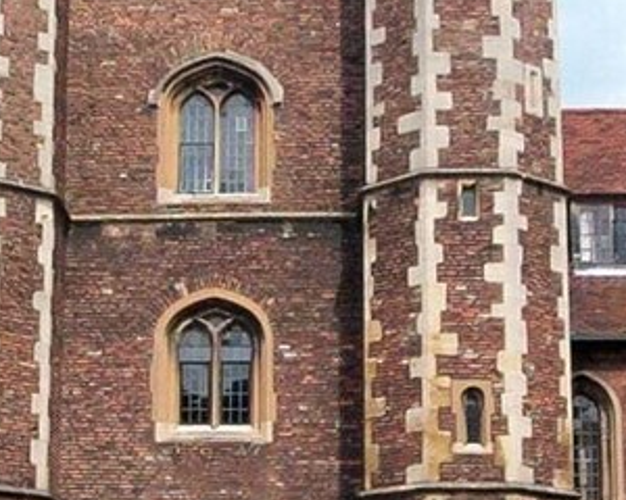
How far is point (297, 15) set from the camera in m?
31.3

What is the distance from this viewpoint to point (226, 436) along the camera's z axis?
97.6 ft

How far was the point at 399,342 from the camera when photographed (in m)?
28.8

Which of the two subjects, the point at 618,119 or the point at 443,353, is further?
the point at 618,119

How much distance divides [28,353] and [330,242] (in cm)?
440

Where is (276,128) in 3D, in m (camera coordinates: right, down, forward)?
(-0.50, -1.66, 30.85)

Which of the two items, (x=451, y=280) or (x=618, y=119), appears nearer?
(x=451, y=280)

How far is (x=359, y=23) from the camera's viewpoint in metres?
31.2

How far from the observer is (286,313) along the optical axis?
30122 millimetres

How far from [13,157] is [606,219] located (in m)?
8.60

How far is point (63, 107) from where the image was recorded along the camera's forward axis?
30819 mm

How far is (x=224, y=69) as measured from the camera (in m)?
31.2

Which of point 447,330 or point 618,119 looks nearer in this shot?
point 447,330

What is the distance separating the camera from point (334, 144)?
30720 mm

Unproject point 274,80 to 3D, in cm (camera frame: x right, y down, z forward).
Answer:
(-53, -232, 3095)

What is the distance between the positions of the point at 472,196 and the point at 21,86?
19.9 ft

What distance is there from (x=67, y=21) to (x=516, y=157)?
6.63m

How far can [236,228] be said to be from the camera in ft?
99.9

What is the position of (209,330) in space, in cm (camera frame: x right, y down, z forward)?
(-138, 108, 3029)

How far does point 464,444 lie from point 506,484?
0.72 m

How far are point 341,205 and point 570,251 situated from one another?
12.1ft
